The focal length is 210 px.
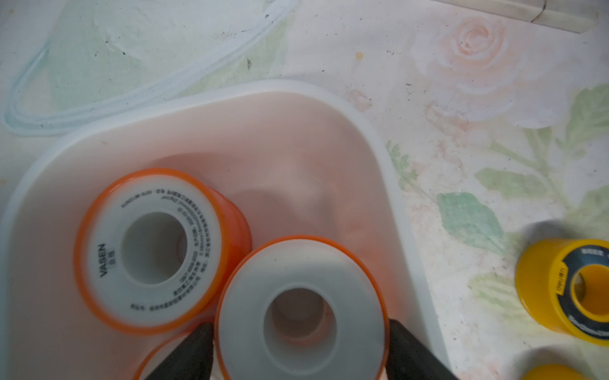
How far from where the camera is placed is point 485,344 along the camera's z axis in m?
0.133

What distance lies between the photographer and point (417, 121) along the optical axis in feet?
0.502

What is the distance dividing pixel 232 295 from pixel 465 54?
217 mm

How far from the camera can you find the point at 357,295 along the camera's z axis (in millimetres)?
85

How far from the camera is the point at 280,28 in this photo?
16.7cm

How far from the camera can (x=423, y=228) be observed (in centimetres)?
14.3

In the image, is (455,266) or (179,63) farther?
(179,63)

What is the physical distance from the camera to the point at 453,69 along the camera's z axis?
157 millimetres

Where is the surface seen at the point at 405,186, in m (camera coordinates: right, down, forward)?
(0.074, -0.010, 0.147)

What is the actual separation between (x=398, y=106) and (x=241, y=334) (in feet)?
0.541

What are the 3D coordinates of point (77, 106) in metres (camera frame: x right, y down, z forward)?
(-0.171, -0.071, 0.166)

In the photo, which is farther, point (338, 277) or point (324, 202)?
point (324, 202)

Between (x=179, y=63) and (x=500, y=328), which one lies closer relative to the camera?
(x=500, y=328)

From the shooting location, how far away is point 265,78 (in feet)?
0.531

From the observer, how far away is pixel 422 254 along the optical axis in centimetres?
14.1

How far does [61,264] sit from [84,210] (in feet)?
0.083

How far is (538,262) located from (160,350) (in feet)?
0.730
